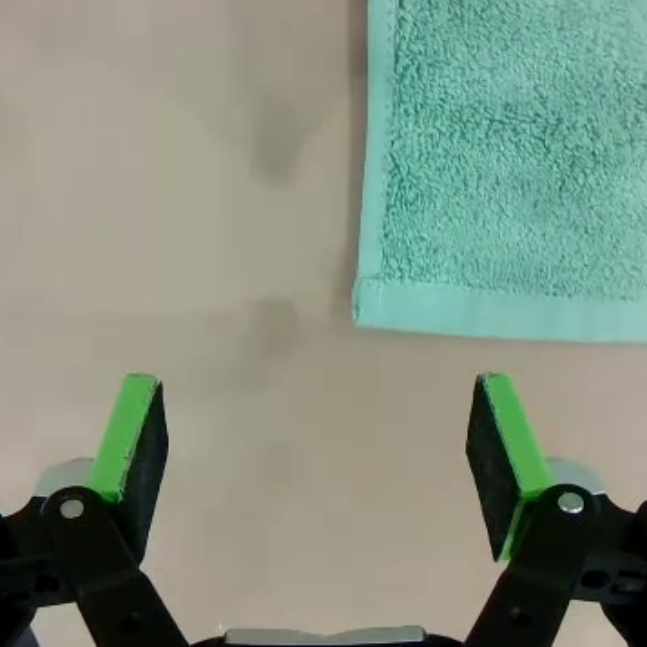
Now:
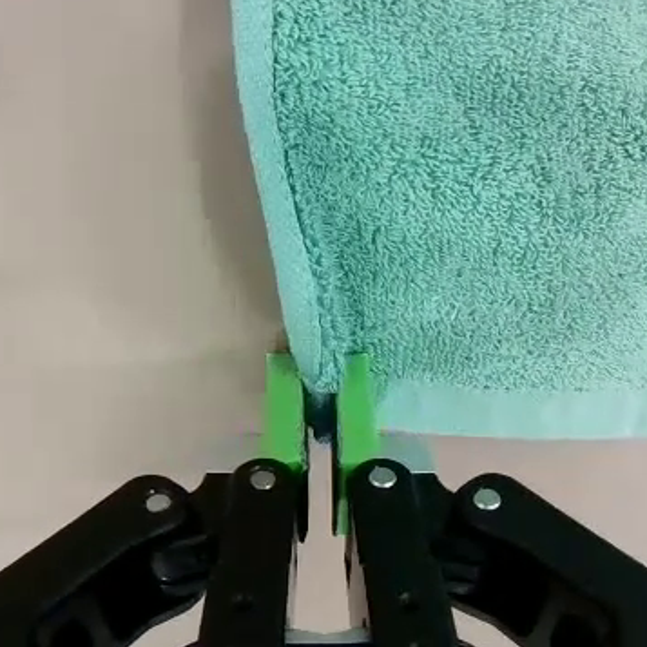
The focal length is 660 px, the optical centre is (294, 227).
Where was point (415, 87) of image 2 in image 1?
[498, 70]
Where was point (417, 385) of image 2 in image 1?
[504, 295]
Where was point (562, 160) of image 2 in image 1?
[605, 121]
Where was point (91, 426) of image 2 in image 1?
[245, 346]
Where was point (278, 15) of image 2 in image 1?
[401, 19]
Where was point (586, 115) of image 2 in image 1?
[618, 88]
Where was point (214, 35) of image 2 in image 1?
[361, 32]
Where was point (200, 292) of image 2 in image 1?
[344, 226]
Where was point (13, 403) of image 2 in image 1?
[177, 331]
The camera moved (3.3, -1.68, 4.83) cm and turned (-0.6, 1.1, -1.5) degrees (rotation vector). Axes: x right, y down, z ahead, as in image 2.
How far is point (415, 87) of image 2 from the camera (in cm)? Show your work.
Match in image 1: (498, 70)
Lens distortion: too large to triangulate
Depth by eye: about 12.9 cm
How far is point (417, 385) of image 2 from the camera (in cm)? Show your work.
Match in image 1: (504, 295)
Lens distortion: too large to triangulate
Depth by eye: about 15.2 cm
